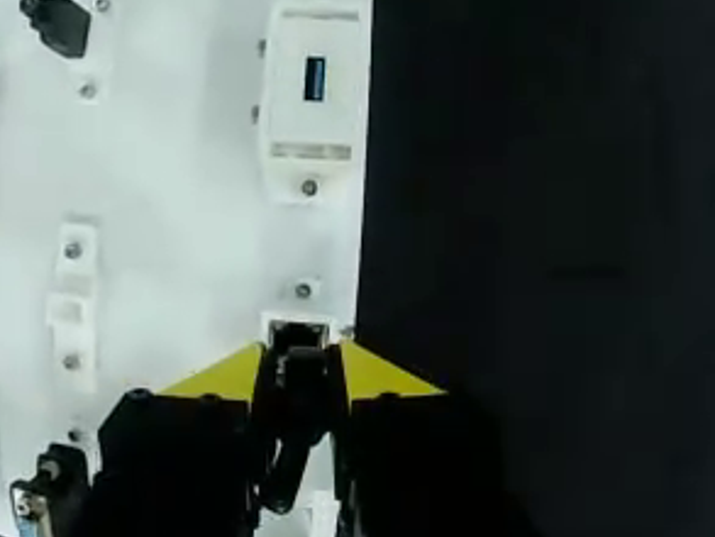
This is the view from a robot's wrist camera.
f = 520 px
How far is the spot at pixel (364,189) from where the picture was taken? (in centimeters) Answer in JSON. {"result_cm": 16}
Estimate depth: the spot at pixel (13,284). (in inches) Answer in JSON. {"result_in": 6}
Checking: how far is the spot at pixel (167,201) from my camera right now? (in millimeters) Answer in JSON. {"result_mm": 151}
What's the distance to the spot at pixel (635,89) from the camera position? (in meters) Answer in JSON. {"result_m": 0.16}
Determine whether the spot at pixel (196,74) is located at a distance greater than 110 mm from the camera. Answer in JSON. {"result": true}
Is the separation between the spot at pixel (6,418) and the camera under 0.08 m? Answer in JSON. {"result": false}
